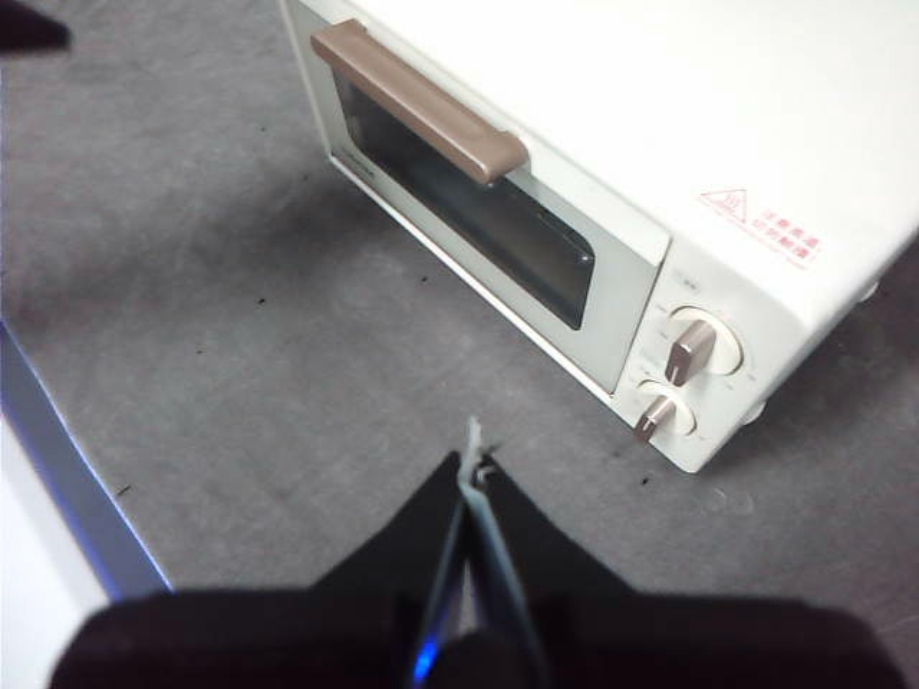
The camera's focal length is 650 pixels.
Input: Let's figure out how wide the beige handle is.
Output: I'd estimate 24 millimetres.
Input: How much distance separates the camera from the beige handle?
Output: That's 286 millimetres.
